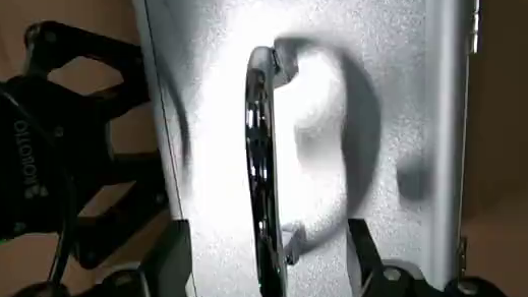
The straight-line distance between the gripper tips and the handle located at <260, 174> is 28 mm.
